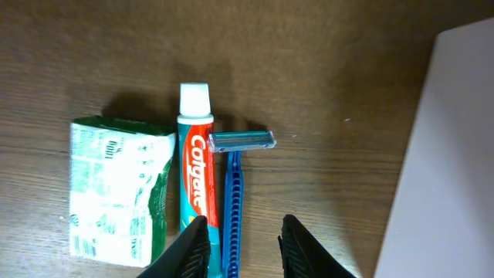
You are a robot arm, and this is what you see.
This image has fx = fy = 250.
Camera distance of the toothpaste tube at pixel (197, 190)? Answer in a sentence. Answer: The photo places the toothpaste tube at pixel (197, 190) at a depth of 15.4 centimetres.
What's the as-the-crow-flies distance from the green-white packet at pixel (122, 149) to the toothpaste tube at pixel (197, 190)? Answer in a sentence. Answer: The distance separating the green-white packet at pixel (122, 149) and the toothpaste tube at pixel (197, 190) is roughly 4.9 centimetres.
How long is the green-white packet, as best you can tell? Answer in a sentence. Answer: Taking its longest dimension, the green-white packet measures about 8.6 centimetres.
